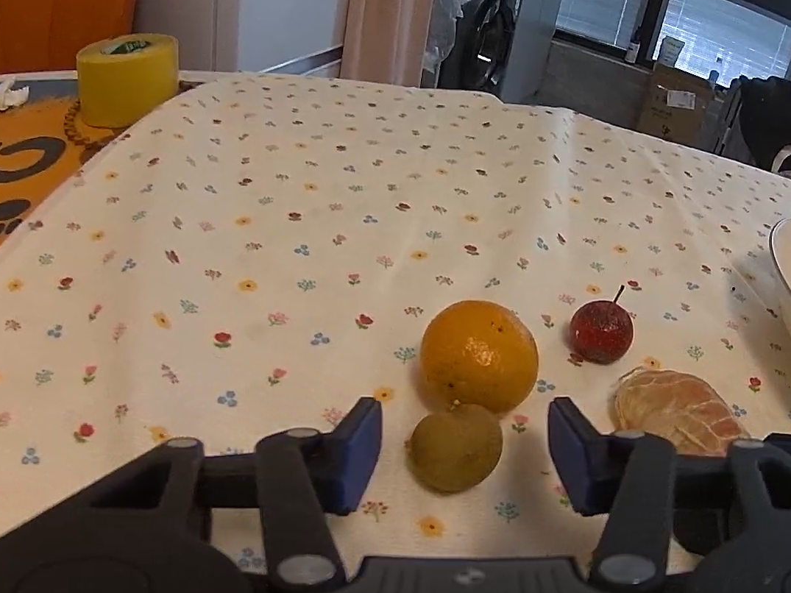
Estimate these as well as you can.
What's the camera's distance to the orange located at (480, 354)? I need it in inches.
6.7 in.
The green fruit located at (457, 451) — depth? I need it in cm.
Close to 15.2 cm.
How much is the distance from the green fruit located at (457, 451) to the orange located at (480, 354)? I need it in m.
approx 0.033 m
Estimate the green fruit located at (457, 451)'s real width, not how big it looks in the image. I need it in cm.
That'd be about 2.9 cm.
